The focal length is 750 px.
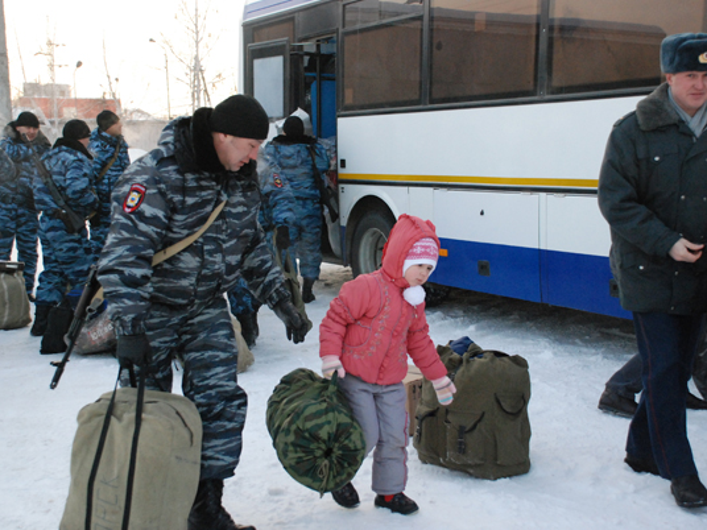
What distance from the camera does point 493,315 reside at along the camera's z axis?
6.89m

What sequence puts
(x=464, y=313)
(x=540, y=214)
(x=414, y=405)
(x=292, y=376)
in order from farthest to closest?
(x=464, y=313), (x=540, y=214), (x=414, y=405), (x=292, y=376)

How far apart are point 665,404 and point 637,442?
380 millimetres

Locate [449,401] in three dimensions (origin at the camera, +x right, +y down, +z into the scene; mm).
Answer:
(395, 564, 3093)

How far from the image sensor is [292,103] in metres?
8.27

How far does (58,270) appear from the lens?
20.7 feet

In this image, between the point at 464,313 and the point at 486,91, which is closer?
the point at 486,91

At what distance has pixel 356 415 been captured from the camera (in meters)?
3.00

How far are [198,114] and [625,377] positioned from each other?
279 centimetres

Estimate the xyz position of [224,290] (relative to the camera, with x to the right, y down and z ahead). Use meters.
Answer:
(-0.50, 0.10, 2.91)

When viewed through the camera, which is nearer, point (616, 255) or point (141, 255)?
point (141, 255)

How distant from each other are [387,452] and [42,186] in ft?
14.4

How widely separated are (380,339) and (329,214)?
492 cm

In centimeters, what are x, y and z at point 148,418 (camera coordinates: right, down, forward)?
(-65, 49, 239)

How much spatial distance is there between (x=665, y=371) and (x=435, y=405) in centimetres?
103

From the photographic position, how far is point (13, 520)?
308cm

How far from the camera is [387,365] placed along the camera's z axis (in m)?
3.02

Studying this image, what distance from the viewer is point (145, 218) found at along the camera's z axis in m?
2.59

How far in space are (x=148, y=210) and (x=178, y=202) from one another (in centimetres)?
12

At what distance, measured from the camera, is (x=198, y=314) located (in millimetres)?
2887

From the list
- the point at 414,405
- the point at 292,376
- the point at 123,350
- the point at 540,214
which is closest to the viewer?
the point at 123,350

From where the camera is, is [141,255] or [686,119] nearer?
[141,255]

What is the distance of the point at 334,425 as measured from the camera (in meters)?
2.76
